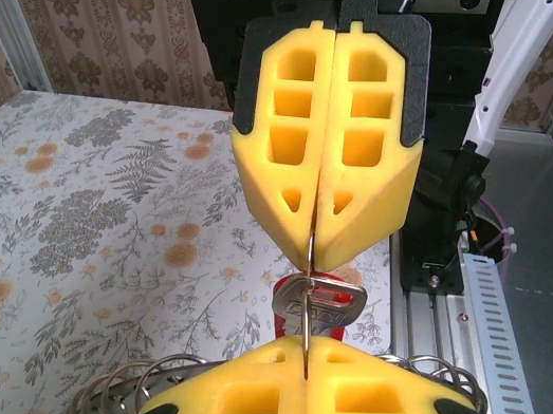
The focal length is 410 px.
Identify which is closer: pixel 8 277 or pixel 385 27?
pixel 385 27

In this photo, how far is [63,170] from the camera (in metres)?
0.64

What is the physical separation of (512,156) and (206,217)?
20.09 inches

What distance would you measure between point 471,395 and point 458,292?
0.12 meters

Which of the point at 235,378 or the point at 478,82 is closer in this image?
the point at 235,378

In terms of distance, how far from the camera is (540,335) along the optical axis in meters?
0.43

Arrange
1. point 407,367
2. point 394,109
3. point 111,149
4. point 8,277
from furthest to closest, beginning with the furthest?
point 111,149, point 8,277, point 407,367, point 394,109

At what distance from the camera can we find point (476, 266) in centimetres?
49.8

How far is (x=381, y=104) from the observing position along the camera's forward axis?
0.356 feet

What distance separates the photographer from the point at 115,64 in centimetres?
82.7

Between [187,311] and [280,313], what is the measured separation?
361mm

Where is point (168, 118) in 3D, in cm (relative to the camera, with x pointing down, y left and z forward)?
(-15.8, 19.3, 74.8)

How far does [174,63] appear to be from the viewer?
797 mm

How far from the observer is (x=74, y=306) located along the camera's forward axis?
1.508 feet

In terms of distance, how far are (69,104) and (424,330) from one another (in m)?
0.73

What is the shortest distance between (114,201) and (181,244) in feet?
0.44

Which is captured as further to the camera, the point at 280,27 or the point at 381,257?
the point at 381,257

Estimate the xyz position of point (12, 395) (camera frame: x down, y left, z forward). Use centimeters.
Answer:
(17.4, 24.3, 39.0)

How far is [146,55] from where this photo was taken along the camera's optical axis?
79.8 centimetres

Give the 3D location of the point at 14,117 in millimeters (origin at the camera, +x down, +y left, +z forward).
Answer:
(-159, 466, 750)

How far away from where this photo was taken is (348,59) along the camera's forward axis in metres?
0.11

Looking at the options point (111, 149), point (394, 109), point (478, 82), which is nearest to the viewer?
point (394, 109)

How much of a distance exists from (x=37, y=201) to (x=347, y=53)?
0.59 m
